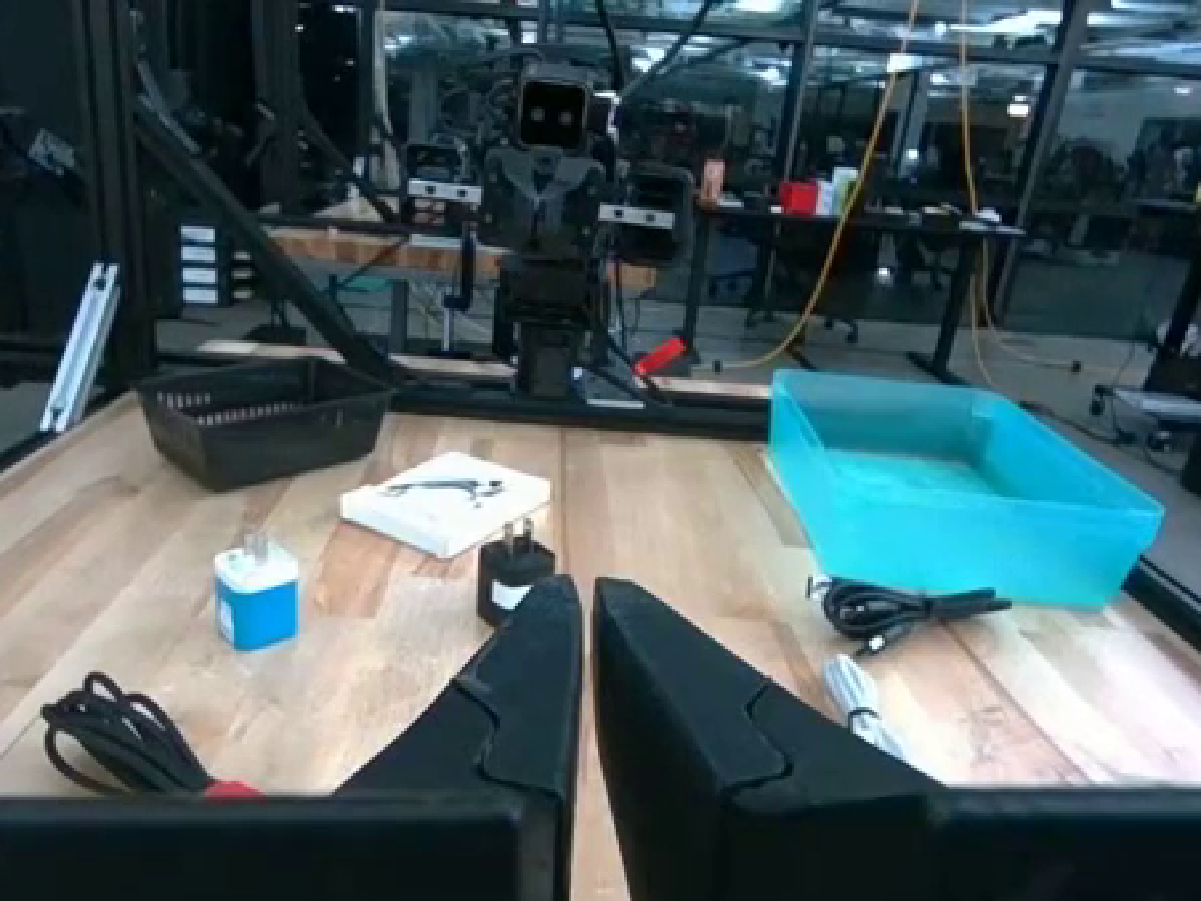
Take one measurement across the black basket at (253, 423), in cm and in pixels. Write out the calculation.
True size: about 16.1 cm
Edge pixels: (154, 439), (386, 404)
Size in the image = sqrt((386 - 154)^2 + (439 - 404)^2) = 235 px
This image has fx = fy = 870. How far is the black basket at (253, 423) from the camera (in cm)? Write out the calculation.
Distance from the camera = focal length * true size / size in the image = 870 * 16.1 / 235 = 59.6 cm
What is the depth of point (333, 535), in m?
0.523
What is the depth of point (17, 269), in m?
2.543
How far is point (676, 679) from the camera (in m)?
0.078
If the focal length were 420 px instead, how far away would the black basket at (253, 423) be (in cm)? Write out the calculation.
Distance from the camera = focal length * true size / size in the image = 420 * 16.1 / 235 = 28.8 cm
